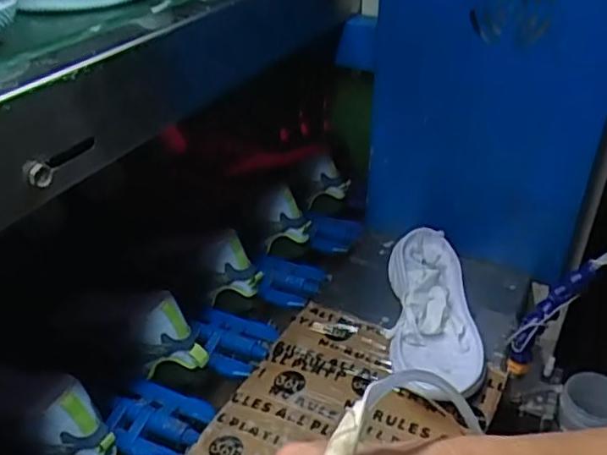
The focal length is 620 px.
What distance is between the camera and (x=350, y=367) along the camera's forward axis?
27.48 inches

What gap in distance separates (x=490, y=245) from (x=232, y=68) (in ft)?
2.438

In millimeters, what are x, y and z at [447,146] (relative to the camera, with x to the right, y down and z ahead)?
(255, -143, 1107)

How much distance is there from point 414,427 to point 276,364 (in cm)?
16.7

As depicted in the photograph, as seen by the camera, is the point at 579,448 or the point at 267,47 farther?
the point at 267,47

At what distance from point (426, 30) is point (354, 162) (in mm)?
314

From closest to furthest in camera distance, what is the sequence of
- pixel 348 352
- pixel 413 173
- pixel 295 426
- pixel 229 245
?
pixel 295 426 < pixel 348 352 < pixel 229 245 < pixel 413 173

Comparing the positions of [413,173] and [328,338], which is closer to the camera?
[328,338]

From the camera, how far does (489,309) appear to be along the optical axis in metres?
0.793

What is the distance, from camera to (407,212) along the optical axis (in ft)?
4.254

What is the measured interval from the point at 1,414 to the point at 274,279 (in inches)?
15.81

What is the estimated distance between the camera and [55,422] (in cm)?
58.3

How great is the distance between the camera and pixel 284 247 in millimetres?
946

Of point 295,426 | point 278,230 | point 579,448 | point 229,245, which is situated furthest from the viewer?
point 278,230

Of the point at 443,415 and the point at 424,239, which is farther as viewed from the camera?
the point at 424,239

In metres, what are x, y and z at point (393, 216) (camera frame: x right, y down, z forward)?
(0.187, -0.022, 1.302)

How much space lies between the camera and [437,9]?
28.74 inches

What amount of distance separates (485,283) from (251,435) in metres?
0.377

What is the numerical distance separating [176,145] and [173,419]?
1.936ft

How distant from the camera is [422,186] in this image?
4.107 ft

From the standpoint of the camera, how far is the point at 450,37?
79.2 cm

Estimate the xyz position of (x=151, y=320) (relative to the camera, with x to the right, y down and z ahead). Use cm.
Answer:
(-16.8, 10.3, 69.2)

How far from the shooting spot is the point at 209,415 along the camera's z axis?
0.695m
